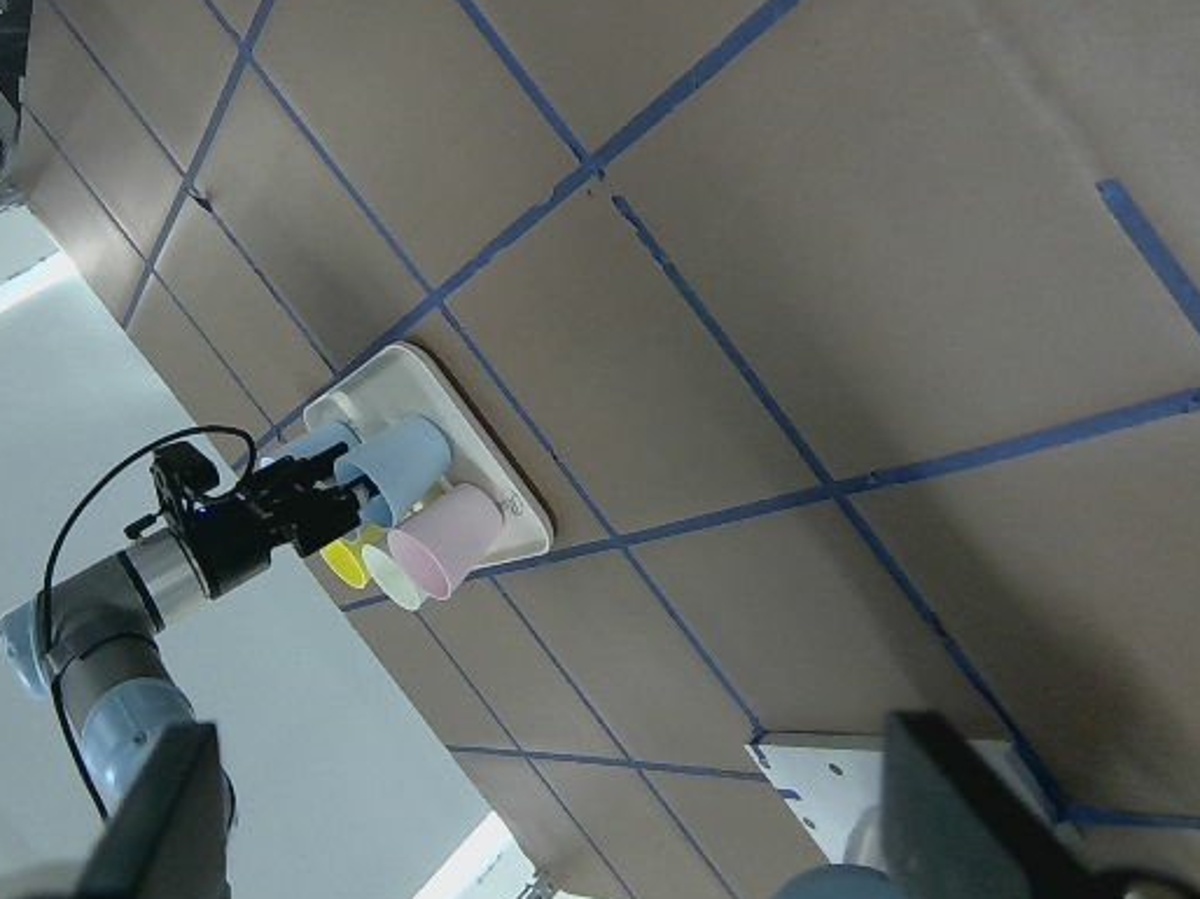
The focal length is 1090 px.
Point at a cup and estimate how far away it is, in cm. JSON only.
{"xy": [447, 538], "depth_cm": 94.1}
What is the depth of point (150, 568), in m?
0.860
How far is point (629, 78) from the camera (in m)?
0.579
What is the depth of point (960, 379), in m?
0.536
